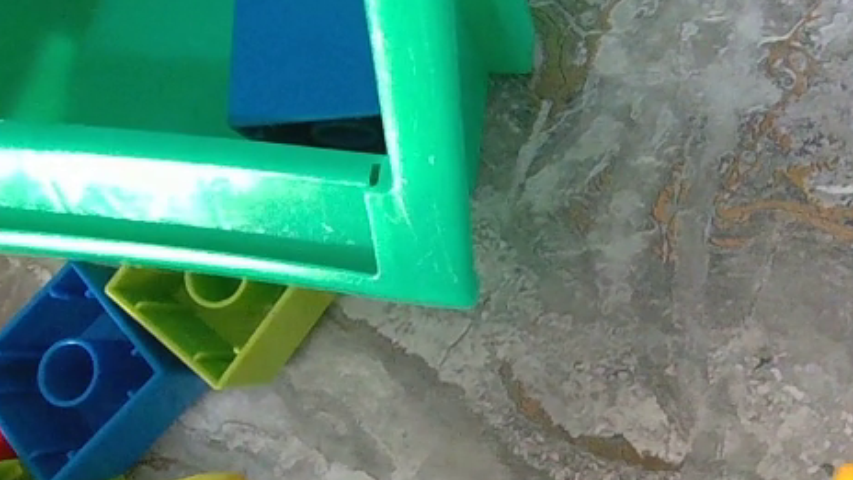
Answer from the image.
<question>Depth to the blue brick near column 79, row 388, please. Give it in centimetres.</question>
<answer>That's 14.2 cm.</answer>
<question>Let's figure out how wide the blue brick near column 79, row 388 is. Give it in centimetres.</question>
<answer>Close to 3.3 cm.</answer>
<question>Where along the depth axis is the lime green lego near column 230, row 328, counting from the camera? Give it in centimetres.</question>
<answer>Close to 14.0 cm.</answer>
